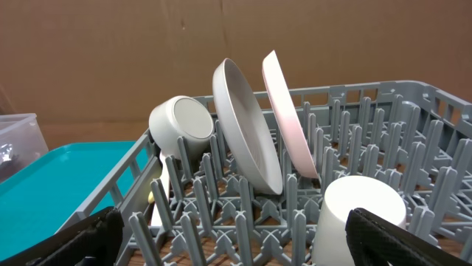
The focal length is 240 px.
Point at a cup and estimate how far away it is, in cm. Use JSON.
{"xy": [181, 117], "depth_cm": 38.8}
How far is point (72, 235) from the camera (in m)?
0.068
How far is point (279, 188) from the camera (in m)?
0.306
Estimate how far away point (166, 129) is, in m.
0.375
